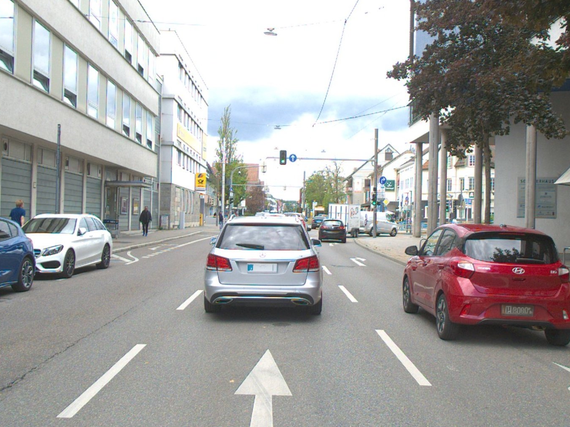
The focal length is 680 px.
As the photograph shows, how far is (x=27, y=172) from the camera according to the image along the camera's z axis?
25.4 meters

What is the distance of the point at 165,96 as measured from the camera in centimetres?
5335

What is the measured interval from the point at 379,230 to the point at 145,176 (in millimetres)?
20976

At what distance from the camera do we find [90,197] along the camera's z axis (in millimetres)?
33835

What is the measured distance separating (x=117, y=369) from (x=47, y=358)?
3.18 ft

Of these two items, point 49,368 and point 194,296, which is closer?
point 49,368

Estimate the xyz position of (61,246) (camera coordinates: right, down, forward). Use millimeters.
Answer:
(-5199, 725, 15758)

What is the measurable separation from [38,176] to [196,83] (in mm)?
42543

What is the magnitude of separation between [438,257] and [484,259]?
5.27ft

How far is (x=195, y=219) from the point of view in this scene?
68487 millimetres

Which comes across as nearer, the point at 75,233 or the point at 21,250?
the point at 21,250

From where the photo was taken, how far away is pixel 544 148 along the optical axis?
30.0m

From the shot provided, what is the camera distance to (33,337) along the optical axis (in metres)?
8.32

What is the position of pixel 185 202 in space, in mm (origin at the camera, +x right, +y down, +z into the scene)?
(-9099, -924, 62236)

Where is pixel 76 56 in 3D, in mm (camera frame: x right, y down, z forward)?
(-8821, -6329, 28713)

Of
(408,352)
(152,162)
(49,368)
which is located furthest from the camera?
(152,162)

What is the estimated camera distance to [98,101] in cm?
3209

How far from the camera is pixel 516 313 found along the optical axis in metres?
8.01

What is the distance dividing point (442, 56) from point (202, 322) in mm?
13044

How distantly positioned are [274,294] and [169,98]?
151ft

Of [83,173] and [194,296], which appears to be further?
[83,173]

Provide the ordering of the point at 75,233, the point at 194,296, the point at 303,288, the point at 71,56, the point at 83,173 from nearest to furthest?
1. the point at 303,288
2. the point at 194,296
3. the point at 75,233
4. the point at 71,56
5. the point at 83,173

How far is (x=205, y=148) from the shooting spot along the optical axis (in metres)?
74.4
